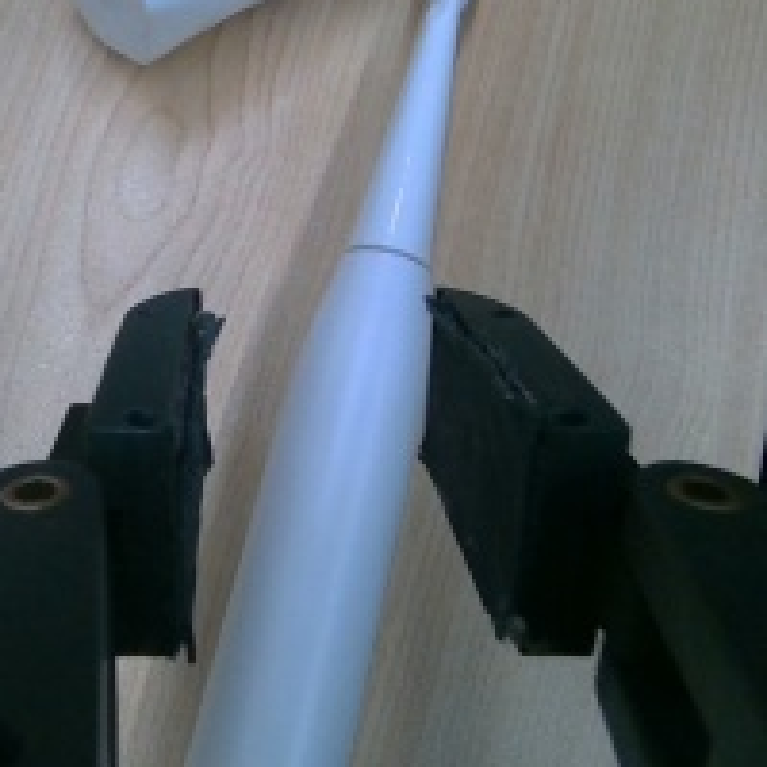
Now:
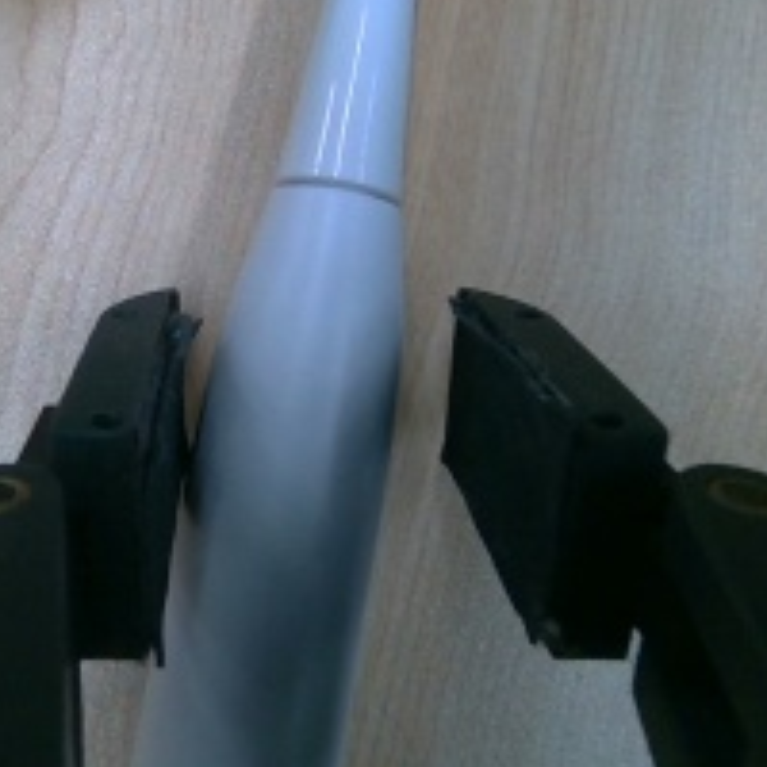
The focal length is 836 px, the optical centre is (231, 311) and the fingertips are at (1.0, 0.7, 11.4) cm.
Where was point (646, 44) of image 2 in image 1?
[600, 189]
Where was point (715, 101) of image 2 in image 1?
[649, 230]
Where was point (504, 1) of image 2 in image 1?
[504, 153]
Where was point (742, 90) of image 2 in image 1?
[667, 225]
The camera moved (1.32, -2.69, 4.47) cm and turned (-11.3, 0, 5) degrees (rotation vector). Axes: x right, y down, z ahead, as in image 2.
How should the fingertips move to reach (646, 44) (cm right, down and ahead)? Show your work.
Match in image 1: (600, 189)
Lens distortion: small
With the camera's turn undone = (600, 189) rotated by (11.3, 0, -5) degrees = (600, -21)
Disparity in y = -21 - 44 = -65 px
Pixels from centre = -21 - 311 = -332 px
Depth = (focal length · move down - pixels from centre · move ahead) / disparity = (836 · (-2.69) - (-332) · 4.47) / (-65) = (-2248.84 - (-1484.04)) / (-65) = -764.8 / (-65) = 11.8 cm
Right of the camera = (x - centre x) · depth / focal length = (646 - 231) · 11.8 / 836 = 5.9 cm
Down from the camera = (y - centre y) · depth / focal length = (44 - 311) · 11.8 / 836 = -3.8 cm
Offset = (right, down, depth) - fingertips = (5.9, -3.8, 11.8) - (1.0, 0.7, 11.4) = (4.9, -4.5, 0.4) cm
Between the fingers? no
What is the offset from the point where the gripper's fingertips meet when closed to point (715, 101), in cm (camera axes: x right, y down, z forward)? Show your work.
Match in image 1: (649, 230)
Lens distortion: small
With the camera's turn undone = (649, 230) rotated by (11.3, 0, -5) degrees = (651, 20)
Disparity in y = 20 - 101 = -81 px
Pixels from centre = 20 - 311 = -291 px
Depth = (focal length · move down - pixels from centre · move ahead) / disparity = (836 · (-2.69) - (-291) · 4.47) / (-81) = (-2248.84 - (-1300.77)) / (-81) = -948.07 / (-81) = 11.7 cm
Right of the camera = (x - centre x) · depth / focal length = (715 - 231) · 11.7 / 836 = 6.8 cm
Down from the camera = (y - centre y) · depth / focal length = (101 - 311) · 11.7 / 836 = -2.9 cm
Offset = (right, down, depth) - fingertips = (6.8, -2.9, 11.7) - (1.0, 0.7, 11.4) = (5.8, -3.6, 0.3) cm
Between the fingers? no
